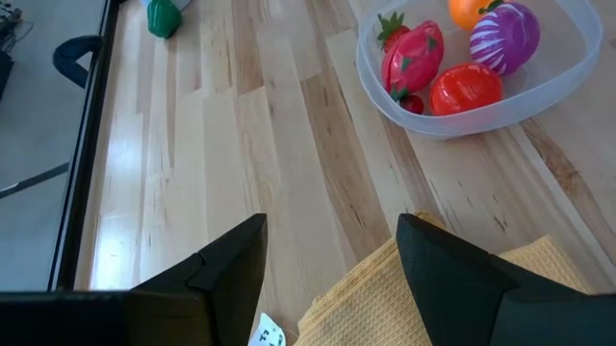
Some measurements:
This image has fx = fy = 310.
[request] Quick one: the produce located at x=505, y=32 relative to the gripper fingertips, in cm, axes x right, y down, z forward?
[reply] [14.5, -13.4, 13.5]
